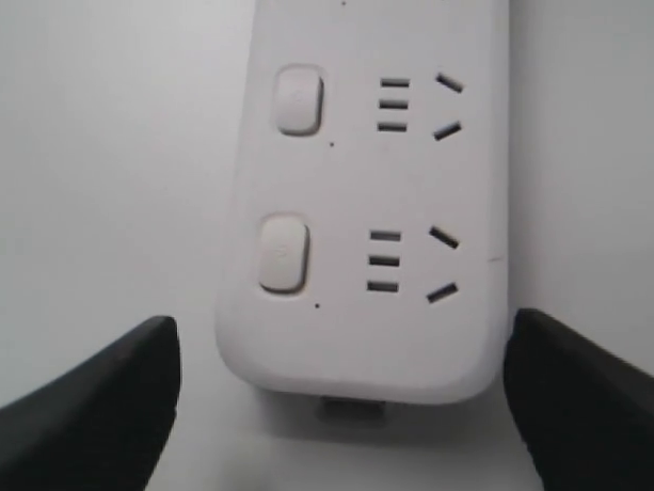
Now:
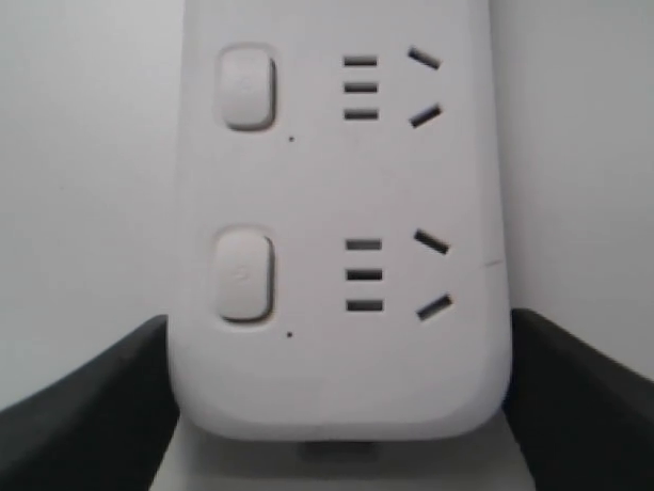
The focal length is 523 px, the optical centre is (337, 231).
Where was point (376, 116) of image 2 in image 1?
[404, 129]
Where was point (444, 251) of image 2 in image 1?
[454, 246]
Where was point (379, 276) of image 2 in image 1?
[396, 263]
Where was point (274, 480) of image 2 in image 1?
[295, 439]
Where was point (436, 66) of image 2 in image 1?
[460, 90]
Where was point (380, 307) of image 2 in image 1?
[395, 289]
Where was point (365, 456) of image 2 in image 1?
[376, 426]
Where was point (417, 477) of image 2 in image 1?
[421, 449]
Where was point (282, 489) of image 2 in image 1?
[301, 447]
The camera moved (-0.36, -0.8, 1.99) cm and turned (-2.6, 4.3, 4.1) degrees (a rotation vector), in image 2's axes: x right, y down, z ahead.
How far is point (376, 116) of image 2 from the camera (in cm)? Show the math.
Match in image 1: (404, 129)
Lens distortion: small
Without the rotation = (404, 129) rotated by (2.6, -4.3, -4.1) degrees = (357, 102)
Shift in x = 357 − 376 = -19 px
Pixels from centre = 357 − 337 = 20 px
Depth = (focal length × move right − pixels from centre × move ahead) ÷ shift = (523 × (-0.36) − 20 × 1.99) ÷ (-19) = (-188.28 − 39.8) ÷ (-19) = -228.08 ÷ (-19) = 12.0 cm
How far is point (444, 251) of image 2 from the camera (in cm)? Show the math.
Match in image 1: (454, 246)
Lens distortion: small
Without the rotation = (454, 246) rotated by (2.6, -4.3, -4.1) degrees = (413, 215)
Shift in y = 215 − 251 = -36 px
Pixels from centre = 215 − 231 = -16 px
Depth = (focal length × move down − pixels from centre × move ahead) ÷ shift = (523 × (-0.8) − (-16) × 1.99) ÷ (-36) = (-418.4 − (-31.84)) ÷ (-36) = -386.56 ÷ (-36) = 10.7 cm
